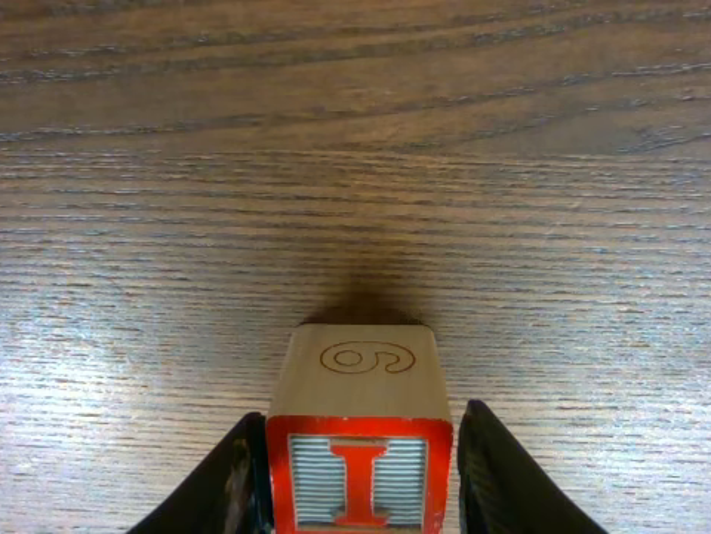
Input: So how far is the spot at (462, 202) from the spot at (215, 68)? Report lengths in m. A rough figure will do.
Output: ~0.05 metres
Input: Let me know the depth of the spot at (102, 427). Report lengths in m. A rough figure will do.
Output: 0.12 metres or so.
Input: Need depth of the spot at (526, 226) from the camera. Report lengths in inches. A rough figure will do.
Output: Around 4 inches.
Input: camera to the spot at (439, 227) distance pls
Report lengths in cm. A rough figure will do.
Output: About 10 centimetres.
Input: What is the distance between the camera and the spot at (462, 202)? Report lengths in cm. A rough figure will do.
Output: The camera is 9 centimetres from the spot at (462, 202).
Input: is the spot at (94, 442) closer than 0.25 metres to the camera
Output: yep
